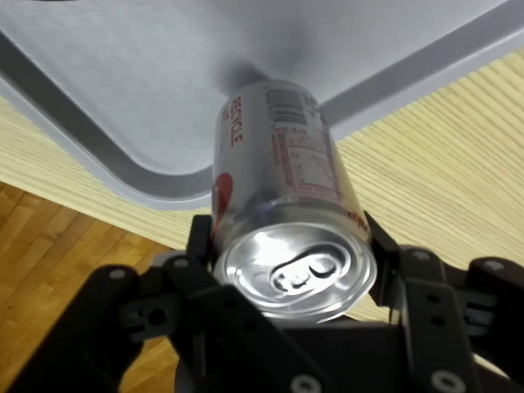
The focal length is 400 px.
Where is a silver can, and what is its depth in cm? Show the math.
Location: (275, 153)
Endpoints: (212, 234), (348, 178)
Size in pixels = sqrt((348 - 212)**2 + (234 - 178)**2) = 147 px
Physical size ~ 5.5 cm
Depth = focal length * physical size / size in pixels = 400 * 5.5 / 147 = 15.0 cm
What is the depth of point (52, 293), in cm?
159.3
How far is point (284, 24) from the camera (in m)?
0.21
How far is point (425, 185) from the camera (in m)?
0.29
